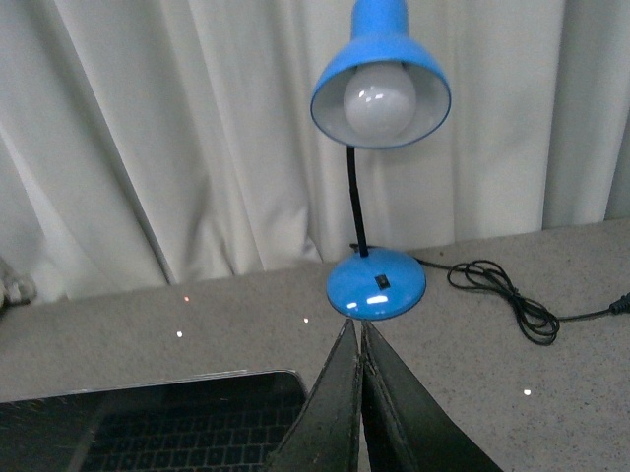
(1) From the camera, how far is the blue desk lamp? I need it in metres. Leave out the unit. If something is missing from the image, reply "n/a".
Solution: 0.309
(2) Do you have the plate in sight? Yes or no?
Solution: No
(3) From this vantage point, how far off is the point at x=431, y=352? I need it in metres. Leave out the unit.
Solution: 0.450
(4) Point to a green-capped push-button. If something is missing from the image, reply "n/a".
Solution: n/a
